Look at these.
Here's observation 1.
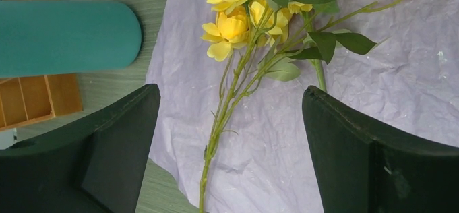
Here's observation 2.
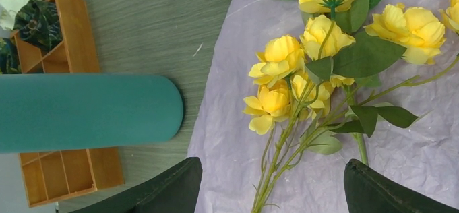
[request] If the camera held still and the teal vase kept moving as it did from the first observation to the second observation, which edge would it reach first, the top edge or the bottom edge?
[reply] the bottom edge
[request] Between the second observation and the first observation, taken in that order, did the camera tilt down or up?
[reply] down
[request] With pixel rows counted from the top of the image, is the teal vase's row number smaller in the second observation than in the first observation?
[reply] no
